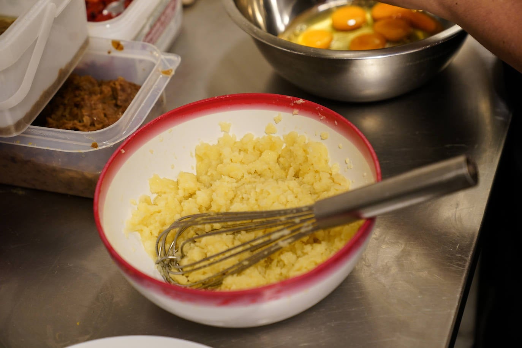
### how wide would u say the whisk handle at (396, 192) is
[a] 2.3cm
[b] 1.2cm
a

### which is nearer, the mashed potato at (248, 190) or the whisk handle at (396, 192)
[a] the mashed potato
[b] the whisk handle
b

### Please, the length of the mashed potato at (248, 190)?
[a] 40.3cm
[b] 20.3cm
b

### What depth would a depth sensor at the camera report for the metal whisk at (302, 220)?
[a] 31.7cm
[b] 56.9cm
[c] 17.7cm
b

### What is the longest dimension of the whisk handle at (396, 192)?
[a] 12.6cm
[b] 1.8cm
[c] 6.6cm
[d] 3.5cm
a

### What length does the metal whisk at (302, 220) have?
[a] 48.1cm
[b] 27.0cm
b

